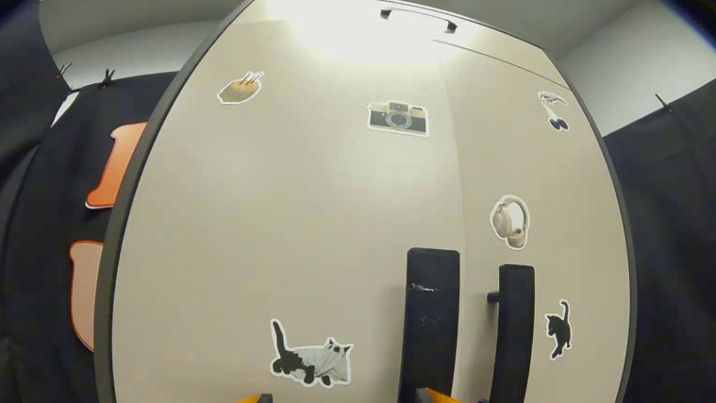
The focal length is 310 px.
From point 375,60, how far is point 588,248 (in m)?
0.322

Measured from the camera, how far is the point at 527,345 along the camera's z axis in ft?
0.501

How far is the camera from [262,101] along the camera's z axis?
0.862 feet

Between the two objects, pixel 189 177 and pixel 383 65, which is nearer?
pixel 189 177

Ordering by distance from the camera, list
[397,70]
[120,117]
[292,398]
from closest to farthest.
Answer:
[292,398], [397,70], [120,117]

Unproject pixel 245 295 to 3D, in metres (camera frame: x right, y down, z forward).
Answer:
(-0.076, 0.070, 0.182)

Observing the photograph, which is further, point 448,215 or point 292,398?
point 448,215

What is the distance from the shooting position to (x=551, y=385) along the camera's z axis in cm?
17.7

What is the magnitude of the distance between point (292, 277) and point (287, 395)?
9.2 cm

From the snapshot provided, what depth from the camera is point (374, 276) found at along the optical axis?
20.1cm

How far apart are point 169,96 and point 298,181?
182mm

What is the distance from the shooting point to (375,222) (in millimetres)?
220

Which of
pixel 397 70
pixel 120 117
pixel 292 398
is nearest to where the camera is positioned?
pixel 292 398

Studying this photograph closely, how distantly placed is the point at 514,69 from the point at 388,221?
0.361m

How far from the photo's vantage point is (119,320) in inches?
6.16

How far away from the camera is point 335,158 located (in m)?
0.242

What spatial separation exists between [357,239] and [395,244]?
0.028m

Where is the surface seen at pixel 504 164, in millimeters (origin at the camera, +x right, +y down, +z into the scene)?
(140, -46, 267)

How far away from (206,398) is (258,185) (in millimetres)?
182

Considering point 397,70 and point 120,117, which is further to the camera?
point 120,117

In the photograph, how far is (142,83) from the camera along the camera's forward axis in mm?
876

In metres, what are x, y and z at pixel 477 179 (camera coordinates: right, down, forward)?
(0.105, -0.025, 0.253)

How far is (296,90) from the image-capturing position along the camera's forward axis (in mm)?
275
